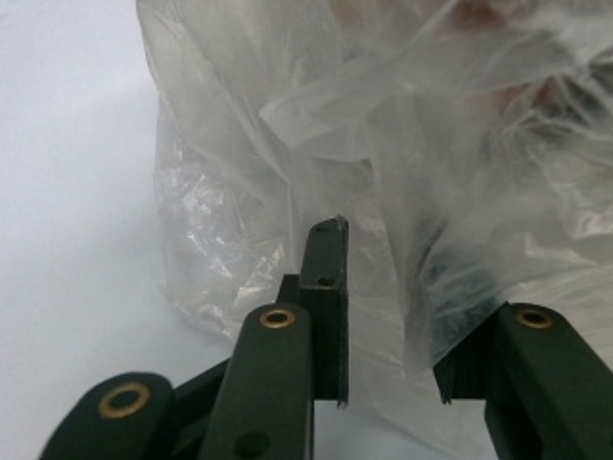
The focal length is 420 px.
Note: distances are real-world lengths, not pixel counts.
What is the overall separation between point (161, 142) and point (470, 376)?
13.8 cm

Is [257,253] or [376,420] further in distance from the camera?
[257,253]

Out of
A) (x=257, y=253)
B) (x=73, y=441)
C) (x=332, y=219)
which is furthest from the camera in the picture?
(x=257, y=253)

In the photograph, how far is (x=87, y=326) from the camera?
0.411ft

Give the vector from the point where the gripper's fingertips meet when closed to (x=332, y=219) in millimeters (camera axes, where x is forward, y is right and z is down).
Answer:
(-23, -13, -10)

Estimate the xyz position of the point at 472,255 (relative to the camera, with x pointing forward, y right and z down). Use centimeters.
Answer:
(6.9, 2.8, 0.4)

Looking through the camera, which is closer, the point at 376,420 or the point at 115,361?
the point at 376,420

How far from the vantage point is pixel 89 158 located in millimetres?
162

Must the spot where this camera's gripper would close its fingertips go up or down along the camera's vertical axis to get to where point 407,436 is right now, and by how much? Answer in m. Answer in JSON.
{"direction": "down", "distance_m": 0.038}

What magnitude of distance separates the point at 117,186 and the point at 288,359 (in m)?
0.12

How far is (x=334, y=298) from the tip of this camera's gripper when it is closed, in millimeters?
41

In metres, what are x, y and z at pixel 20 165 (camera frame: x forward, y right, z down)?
(0.160, -0.104, -0.024)

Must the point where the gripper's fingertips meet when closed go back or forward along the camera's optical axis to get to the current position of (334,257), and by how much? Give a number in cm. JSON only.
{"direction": "back", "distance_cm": 3.2}

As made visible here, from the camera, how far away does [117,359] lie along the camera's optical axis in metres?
0.12

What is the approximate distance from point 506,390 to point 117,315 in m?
0.11

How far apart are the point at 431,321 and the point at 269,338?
3.0 cm

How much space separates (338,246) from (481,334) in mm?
32

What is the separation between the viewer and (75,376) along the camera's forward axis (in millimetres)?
117

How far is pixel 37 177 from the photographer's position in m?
0.16

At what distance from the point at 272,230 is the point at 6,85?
5.85 inches

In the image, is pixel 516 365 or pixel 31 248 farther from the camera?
pixel 31 248

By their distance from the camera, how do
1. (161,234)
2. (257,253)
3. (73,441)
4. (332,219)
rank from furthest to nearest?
1. (161,234)
2. (257,253)
3. (332,219)
4. (73,441)

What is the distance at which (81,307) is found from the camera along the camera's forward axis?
0.13 meters

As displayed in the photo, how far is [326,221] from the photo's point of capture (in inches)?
3.52

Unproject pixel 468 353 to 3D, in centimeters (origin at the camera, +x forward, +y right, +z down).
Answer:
(7.5, 3.0, 2.3)

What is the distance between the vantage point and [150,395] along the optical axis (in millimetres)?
59

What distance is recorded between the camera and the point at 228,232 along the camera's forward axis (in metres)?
0.13
